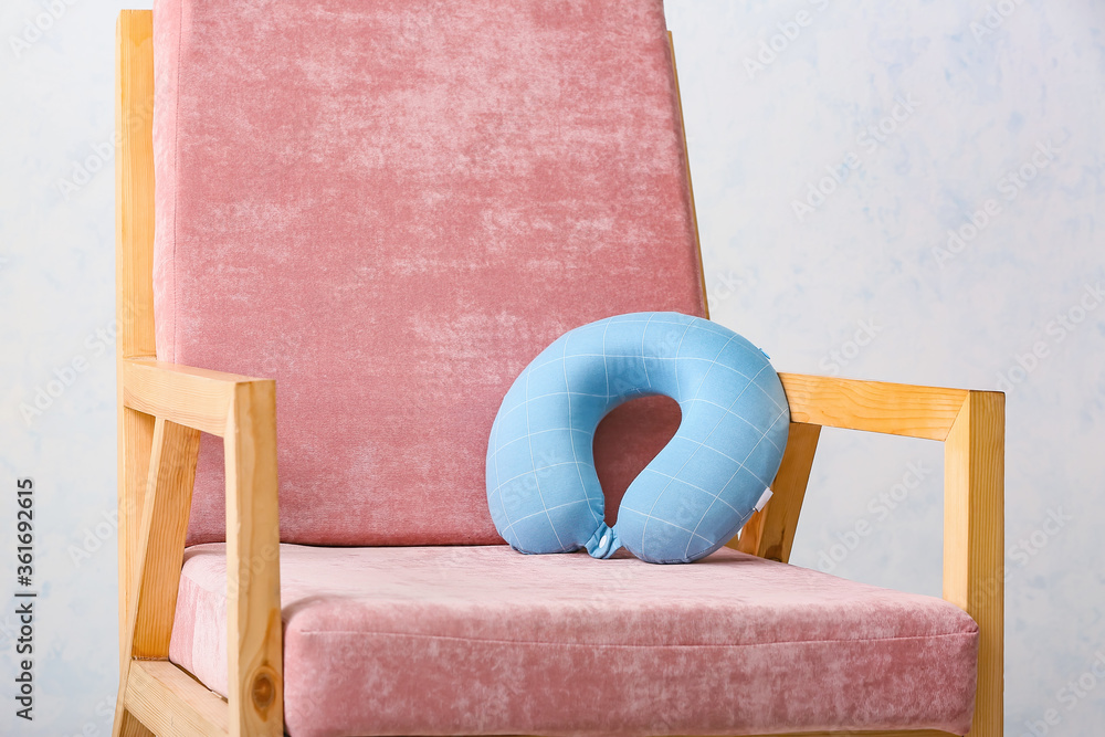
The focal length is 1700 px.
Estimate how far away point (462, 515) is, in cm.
176.9
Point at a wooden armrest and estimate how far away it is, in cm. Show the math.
Position in the image: (872, 404)
Edge pixels: (788, 396), (958, 413)
Apparent span = √((958 − 788)² + (413 − 396)²) = 171 px
Actual span ≈ 16.0 cm
Distance from the camera = focal length × actual span / apparent span = 1700 × 16.0 / 171 = 159.1 cm
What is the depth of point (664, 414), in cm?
185.0
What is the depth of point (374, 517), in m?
1.743
